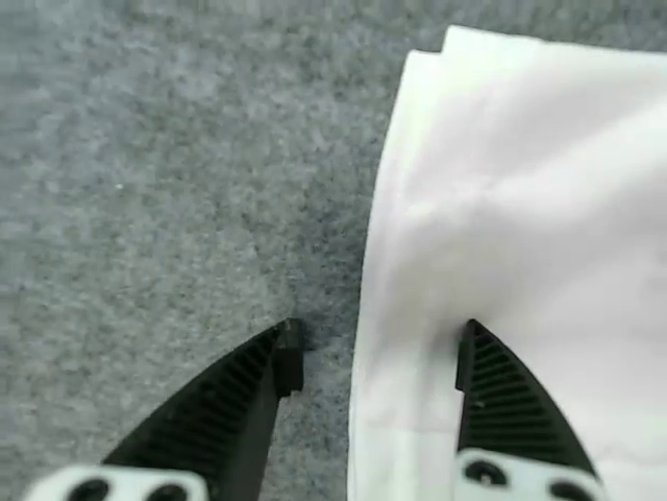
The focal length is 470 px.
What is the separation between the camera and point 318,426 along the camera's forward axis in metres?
0.133

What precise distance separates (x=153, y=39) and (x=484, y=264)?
86 millimetres

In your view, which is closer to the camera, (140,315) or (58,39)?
(58,39)

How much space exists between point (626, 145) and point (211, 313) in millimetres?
101

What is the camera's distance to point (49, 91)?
99 mm

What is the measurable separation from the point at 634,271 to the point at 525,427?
0.053m

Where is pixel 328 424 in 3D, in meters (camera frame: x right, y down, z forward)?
(0.002, 0.050, 0.133)

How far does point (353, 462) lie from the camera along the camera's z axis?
0.438 ft

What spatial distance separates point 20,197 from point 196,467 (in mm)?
73

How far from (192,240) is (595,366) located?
104 millimetres

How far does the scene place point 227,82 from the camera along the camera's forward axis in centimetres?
9.8

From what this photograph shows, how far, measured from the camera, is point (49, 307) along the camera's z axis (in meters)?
0.119

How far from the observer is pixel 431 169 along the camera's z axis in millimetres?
102

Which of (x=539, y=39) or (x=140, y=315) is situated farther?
(x=140, y=315)

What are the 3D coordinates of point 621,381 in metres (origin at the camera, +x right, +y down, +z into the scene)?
(0.075, 0.034, 0.120)

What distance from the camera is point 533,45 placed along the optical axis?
94mm

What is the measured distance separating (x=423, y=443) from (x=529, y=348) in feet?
0.123

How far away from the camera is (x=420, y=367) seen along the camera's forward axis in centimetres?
12.2

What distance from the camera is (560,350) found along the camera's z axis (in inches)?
4.65

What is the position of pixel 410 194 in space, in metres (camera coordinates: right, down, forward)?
(0.019, -0.011, 0.105)
